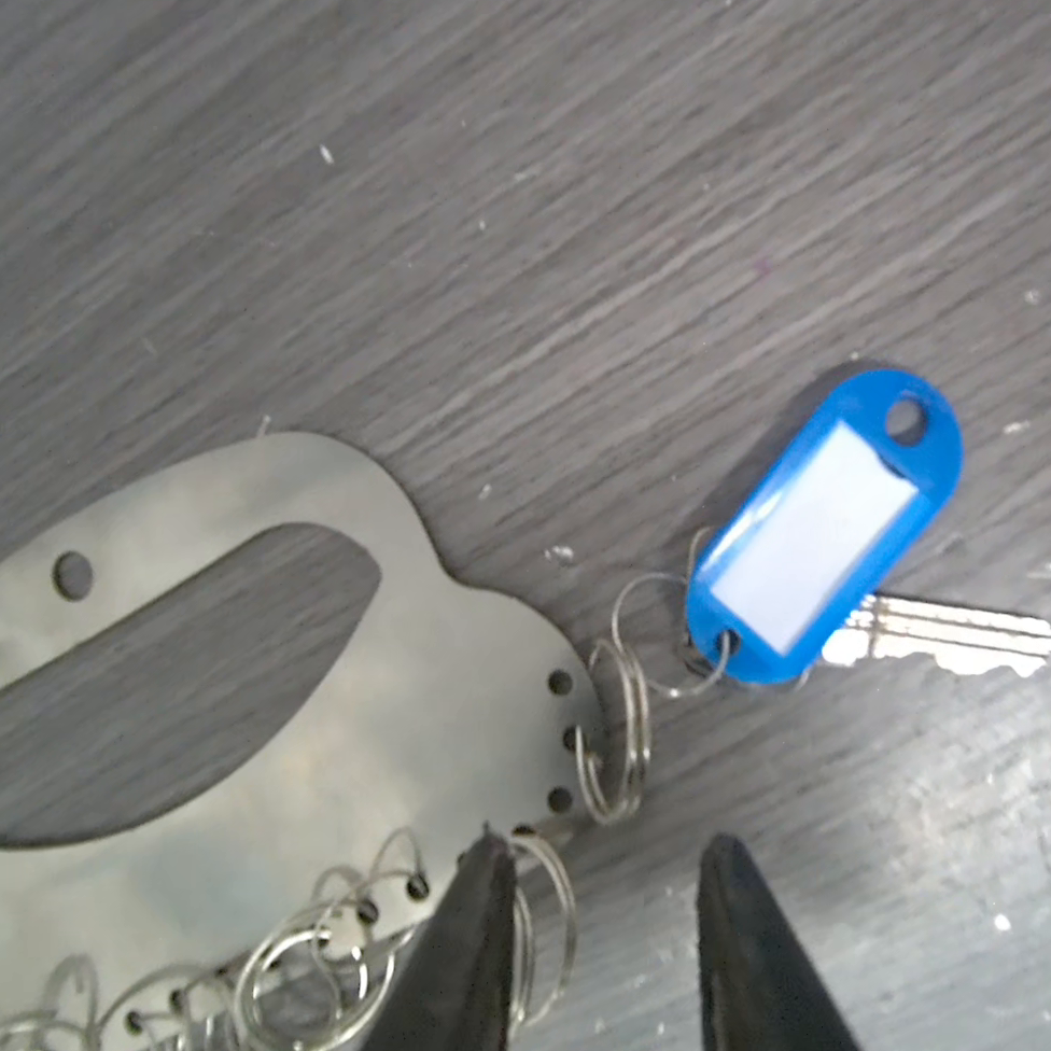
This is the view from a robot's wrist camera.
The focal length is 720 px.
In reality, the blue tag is 22 mm wide.
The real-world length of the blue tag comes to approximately 49 mm.
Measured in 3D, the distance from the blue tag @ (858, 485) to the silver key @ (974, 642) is 28 mm.
